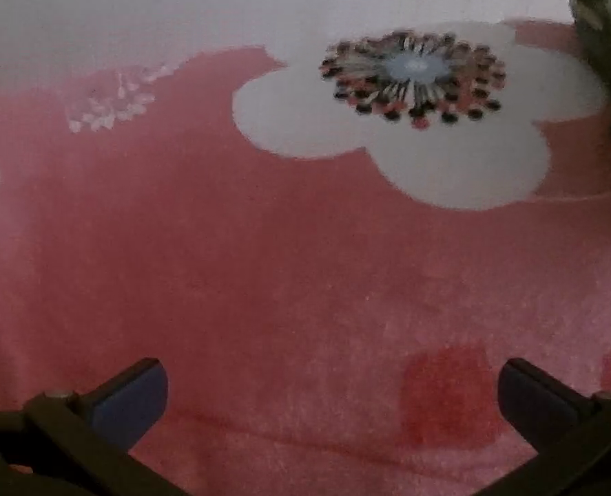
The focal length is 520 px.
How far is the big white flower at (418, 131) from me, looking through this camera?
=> Roughly 31.2 centimeters.
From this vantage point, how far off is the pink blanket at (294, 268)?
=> Looks like 25.9 centimeters.
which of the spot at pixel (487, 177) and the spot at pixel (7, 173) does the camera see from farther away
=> The spot at pixel (7, 173) lies farther out.
